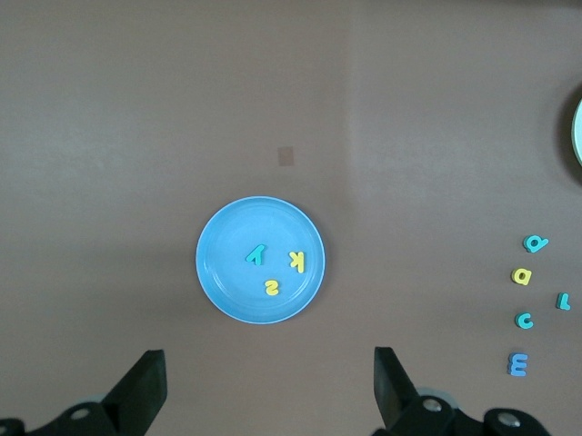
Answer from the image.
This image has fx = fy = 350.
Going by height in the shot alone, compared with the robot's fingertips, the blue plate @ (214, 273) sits higher.
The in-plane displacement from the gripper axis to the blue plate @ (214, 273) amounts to 116 mm left and 54 mm down.
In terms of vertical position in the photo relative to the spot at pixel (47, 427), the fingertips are further up.
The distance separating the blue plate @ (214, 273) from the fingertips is 410 mm.
